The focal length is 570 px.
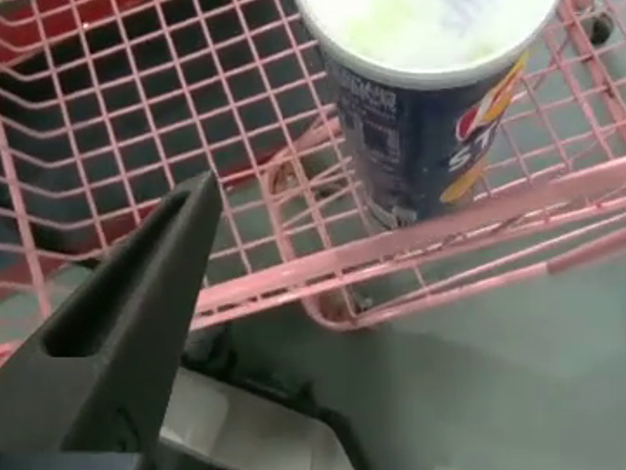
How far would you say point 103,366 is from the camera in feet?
0.269

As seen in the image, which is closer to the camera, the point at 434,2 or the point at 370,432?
the point at 434,2

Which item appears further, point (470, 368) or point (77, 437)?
point (470, 368)

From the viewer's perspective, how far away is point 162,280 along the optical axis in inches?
3.91

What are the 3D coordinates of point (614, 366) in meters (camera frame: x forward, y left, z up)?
(0.816, -0.452, -0.200)

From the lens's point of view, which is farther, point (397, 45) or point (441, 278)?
point (441, 278)

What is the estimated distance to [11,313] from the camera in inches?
41.21

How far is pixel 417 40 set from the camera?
0.132 m

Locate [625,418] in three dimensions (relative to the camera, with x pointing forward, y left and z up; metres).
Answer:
(0.809, -0.464, -0.276)

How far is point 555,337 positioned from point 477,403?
6.13 inches

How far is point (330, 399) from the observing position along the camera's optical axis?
900 mm

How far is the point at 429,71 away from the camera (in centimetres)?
13.1

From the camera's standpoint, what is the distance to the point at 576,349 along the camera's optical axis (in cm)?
83.0

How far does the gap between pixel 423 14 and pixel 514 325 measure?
0.796 meters

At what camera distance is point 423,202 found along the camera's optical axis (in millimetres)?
247

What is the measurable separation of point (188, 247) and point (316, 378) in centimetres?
82.7

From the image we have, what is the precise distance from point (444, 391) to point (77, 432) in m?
0.852
